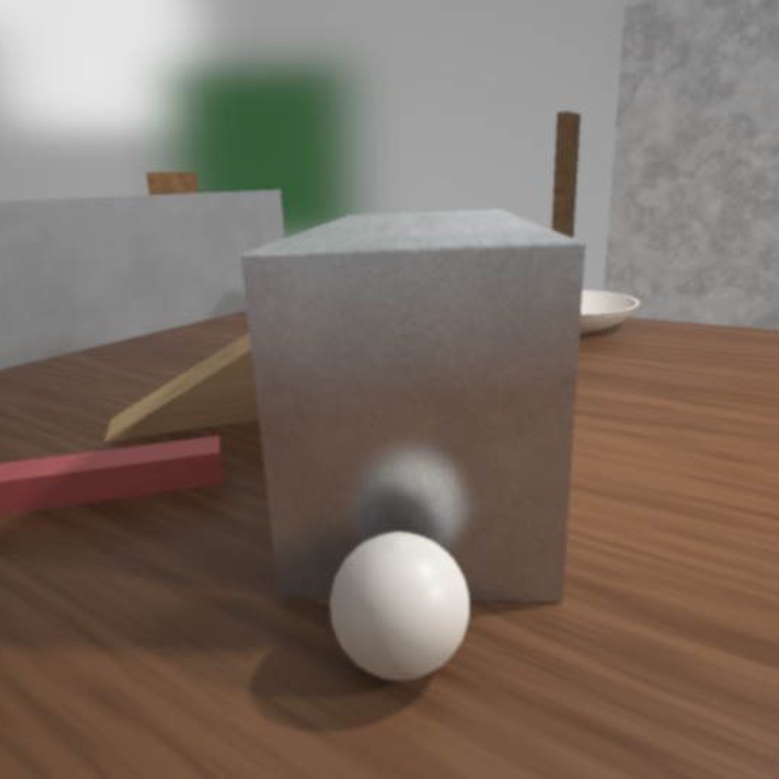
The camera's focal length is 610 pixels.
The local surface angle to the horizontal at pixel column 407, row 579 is 36°.
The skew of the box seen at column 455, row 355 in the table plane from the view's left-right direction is 86°.
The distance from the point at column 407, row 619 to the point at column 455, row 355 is 8.0 cm.
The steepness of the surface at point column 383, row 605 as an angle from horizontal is 53°.
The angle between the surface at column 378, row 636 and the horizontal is 77°.
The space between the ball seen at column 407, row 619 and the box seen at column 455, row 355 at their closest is 0.8 cm.
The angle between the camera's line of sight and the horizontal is 19°.
